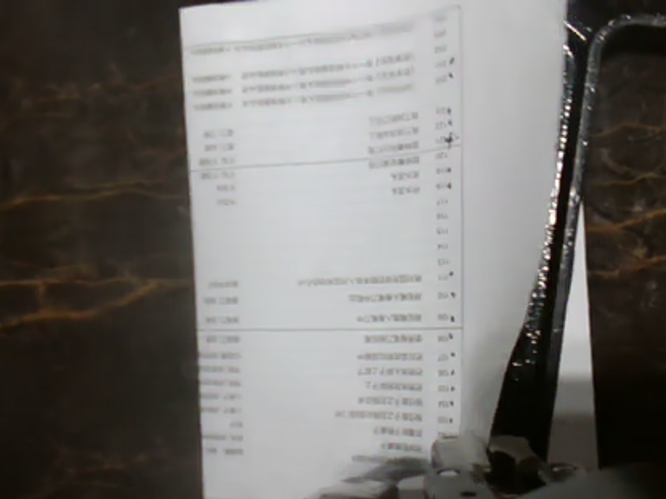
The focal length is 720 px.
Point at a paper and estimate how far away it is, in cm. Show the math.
Pixel: (371, 105)
Edges: (196, 272), (539, 256)
Apparent size = √((539 - 196)² + (272 - 256)²) = 343 px
Real size ≈ 12.9 cm
Depth = focal length × real size / apparent size = 720 × 12.9 / 343 = 27.1 cm
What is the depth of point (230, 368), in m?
0.280
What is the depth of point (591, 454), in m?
0.267
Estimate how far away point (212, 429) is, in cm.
28.3
